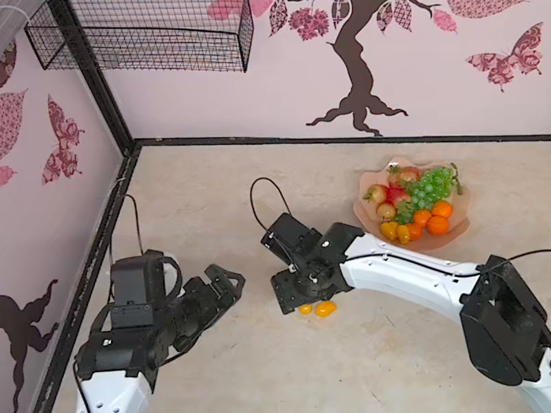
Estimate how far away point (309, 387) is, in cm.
86.9
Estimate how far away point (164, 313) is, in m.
0.653
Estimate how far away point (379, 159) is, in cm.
120.5
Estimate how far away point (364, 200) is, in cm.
105.7
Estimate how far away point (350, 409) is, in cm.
83.5
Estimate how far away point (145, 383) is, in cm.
53.2
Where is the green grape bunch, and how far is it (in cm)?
(434, 186), 104.4 cm
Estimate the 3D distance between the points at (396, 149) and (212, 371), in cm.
65.4
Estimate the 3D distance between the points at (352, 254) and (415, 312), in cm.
35.9
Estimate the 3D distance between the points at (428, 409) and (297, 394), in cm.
22.5
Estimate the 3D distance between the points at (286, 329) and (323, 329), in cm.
6.9
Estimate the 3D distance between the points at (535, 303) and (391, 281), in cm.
17.2
